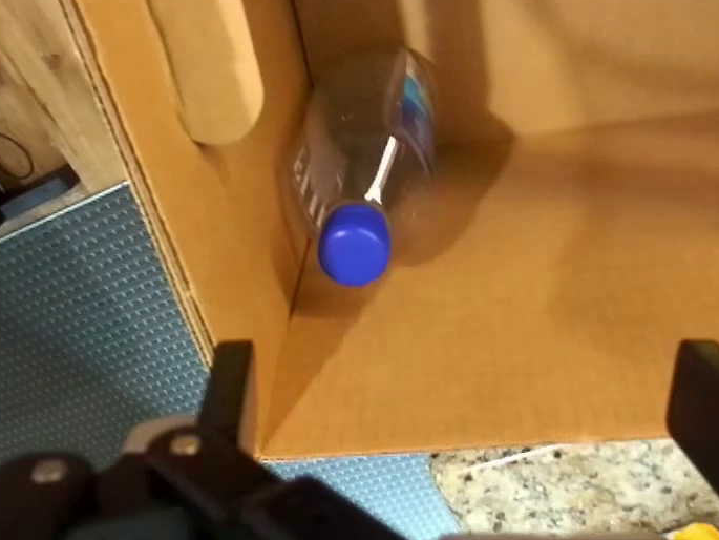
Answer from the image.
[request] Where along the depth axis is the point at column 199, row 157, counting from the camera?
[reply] Around 26.7cm.
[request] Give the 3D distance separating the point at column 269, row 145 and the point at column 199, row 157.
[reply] Around 9.2cm.
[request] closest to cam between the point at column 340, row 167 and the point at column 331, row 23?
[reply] The point at column 340, row 167.
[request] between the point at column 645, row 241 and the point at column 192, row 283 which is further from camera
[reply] The point at column 645, row 241.
